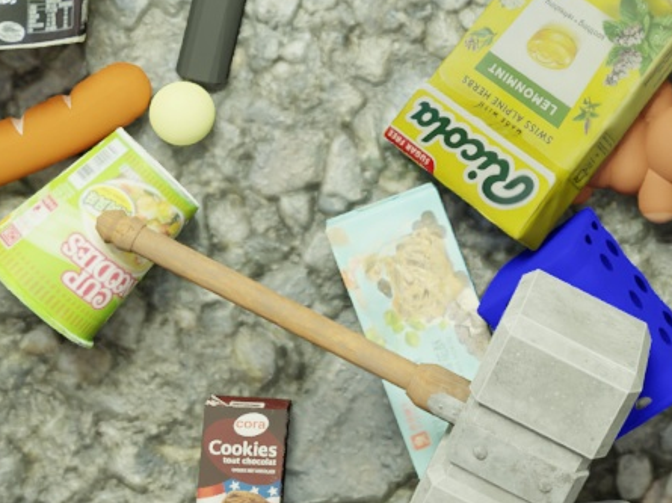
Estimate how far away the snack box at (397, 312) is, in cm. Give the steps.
Opposite edges: (334, 216), (427, 467)
Real size ≈ 17.0 cm
Size in pixels = √((427 - 334)² + (467 - 216)²) = 268 px
Focal length ≈ 1390 px
Depth = focal length · real size / size in pixels = 1390 · 17.0 / 268 = 88.2 cm
